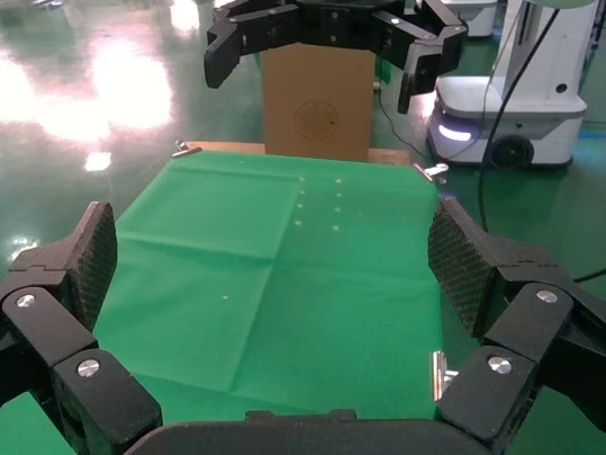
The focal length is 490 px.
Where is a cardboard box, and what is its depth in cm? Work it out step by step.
Location: (317, 78)
Edge pixels: (264, 98), (372, 105)
Size in the image = sqrt((372 - 264)^2 + (105 - 98)^2) = 108 px
Physical size: about 43.1 cm
Depth = focal length * physical size / size in the image = 490 * 43.1 / 108 = 195.5 cm
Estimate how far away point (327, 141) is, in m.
2.05
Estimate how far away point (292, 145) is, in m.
2.08
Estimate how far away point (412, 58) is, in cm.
26.8
